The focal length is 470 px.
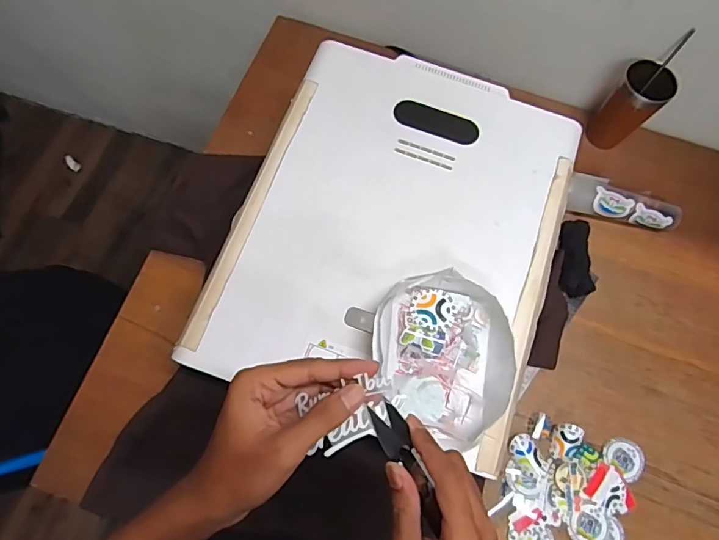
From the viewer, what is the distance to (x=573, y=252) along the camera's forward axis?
775 mm

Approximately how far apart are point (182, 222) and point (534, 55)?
2.343ft

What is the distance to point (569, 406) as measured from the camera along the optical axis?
0.712m

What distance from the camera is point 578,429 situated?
0.688 m

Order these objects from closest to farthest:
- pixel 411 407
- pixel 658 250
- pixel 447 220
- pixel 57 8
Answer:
pixel 411 407 → pixel 447 220 → pixel 658 250 → pixel 57 8

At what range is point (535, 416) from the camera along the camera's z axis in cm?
71.6

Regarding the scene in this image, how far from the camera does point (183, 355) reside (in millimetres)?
559

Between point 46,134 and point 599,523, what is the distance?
1.957 metres

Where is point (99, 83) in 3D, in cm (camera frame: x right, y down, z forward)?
(-91.1, -65.1, 166.2)

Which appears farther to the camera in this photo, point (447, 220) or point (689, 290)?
point (689, 290)

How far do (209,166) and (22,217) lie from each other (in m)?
1.241

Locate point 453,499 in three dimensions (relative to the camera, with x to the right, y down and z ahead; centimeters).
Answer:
(6.0, 14.7, 30.4)

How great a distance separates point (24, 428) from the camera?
1.189m

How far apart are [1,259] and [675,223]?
1.888m

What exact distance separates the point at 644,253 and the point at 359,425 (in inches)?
27.33

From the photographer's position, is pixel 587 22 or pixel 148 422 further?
pixel 587 22

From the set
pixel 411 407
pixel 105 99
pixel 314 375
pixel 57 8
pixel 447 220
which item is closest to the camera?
pixel 314 375

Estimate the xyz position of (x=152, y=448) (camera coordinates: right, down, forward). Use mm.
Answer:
(-277, 238, 636)

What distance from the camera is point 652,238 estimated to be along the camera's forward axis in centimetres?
82.0

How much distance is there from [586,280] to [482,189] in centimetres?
26.1

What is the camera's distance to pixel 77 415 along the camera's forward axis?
671mm

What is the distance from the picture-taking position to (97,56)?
162.3 cm

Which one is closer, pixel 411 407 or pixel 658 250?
pixel 411 407
